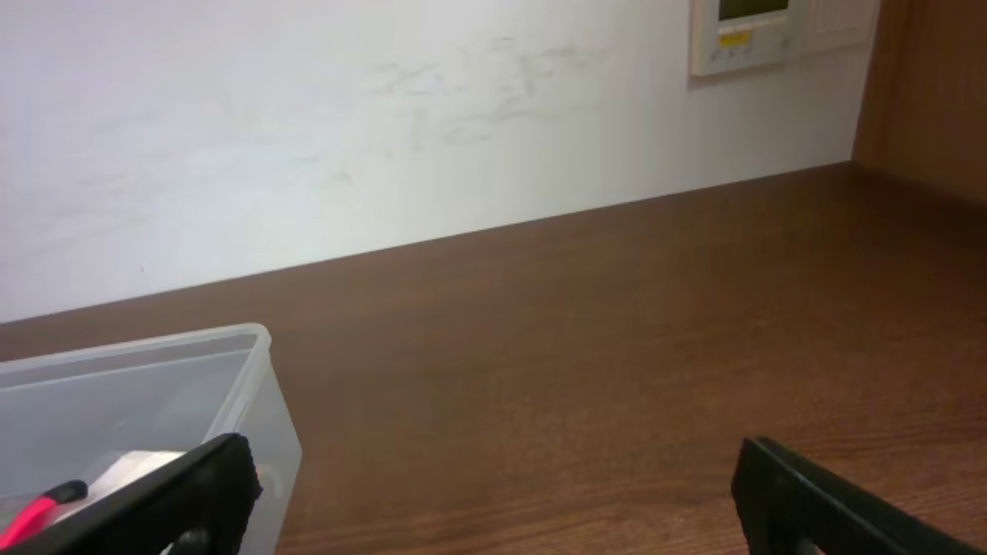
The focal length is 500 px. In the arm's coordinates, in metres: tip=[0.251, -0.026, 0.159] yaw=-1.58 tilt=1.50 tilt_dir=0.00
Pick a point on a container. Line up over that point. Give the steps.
Container: pixel (151, 393)
Where the gripper would land: below the image
Error right in the image ≈ -0.231 m
Error up in the image ≈ 0.170 m
Image right, in the arm's axes = (cos(yaw), sin(yaw)) = (cos(-1.58), sin(-1.58)) = (-0.009, -1.000)
Image up, in the arm's axes = (-sin(yaw), cos(yaw)) = (1.000, -0.009)
Move = error right × image right + error up × image up = -0.231 × (-0.009, -1.000) + 0.170 × (1.000, -0.009) = (0.172, 0.229) m
Goal = tip + move = (0.251, -0.026) + (0.172, 0.229) = (0.423, 0.203) m
Length of the move = √(0.172² + 0.229²) = 0.286 m
Lined up to begin with (within 0.02 m)? 0.286 ≥ 0.02, so no
